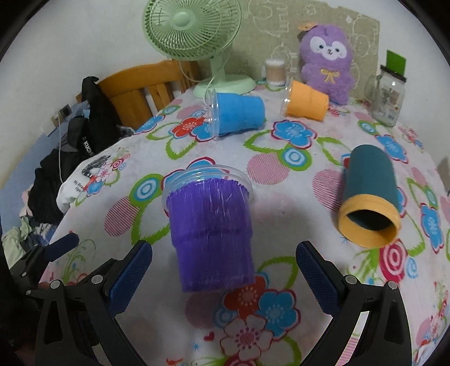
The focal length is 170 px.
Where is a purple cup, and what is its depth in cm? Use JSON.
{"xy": [211, 234], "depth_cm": 10.3}
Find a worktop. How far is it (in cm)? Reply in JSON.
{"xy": [295, 214], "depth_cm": 16.4}
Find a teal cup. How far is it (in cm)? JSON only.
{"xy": [368, 197], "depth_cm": 10.2}
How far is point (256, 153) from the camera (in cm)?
22.8
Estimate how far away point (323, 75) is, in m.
0.28
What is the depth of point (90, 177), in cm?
38.8
